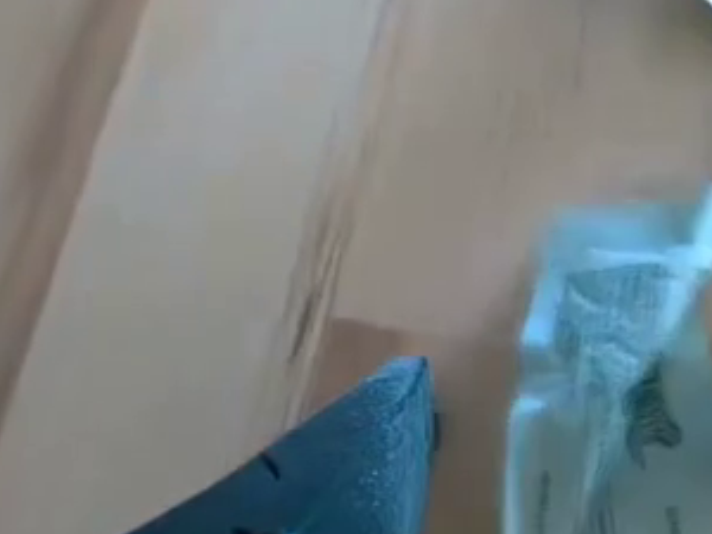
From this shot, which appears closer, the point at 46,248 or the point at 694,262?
the point at 694,262

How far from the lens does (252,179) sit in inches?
5.03

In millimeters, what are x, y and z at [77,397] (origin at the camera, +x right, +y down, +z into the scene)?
(-40, 19, 127)

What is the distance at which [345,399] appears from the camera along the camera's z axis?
0.09 m

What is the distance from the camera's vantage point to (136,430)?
0.12 meters

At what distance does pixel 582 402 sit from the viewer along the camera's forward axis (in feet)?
0.34

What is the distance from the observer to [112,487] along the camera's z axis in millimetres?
122

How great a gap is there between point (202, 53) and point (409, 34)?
34 millimetres

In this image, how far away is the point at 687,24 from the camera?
0.379 feet

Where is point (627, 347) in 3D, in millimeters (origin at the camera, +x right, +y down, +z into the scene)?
(38, 12, 105)

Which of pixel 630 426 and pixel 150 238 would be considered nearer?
pixel 630 426

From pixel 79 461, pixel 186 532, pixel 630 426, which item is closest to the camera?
pixel 186 532

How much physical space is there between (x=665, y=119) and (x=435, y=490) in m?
0.07

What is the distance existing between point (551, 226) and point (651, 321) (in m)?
0.02

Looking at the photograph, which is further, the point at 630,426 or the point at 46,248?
the point at 46,248

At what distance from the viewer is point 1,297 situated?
133mm

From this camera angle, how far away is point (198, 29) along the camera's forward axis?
136 millimetres

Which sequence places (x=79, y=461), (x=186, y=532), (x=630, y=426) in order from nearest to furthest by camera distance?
(x=186, y=532), (x=630, y=426), (x=79, y=461)

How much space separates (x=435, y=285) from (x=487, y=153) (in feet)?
0.07

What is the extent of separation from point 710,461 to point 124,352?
0.289 feet

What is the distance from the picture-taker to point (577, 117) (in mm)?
117

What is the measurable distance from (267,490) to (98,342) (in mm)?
64

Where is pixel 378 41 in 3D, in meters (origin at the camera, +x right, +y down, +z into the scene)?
(0.004, -0.037, 0.128)
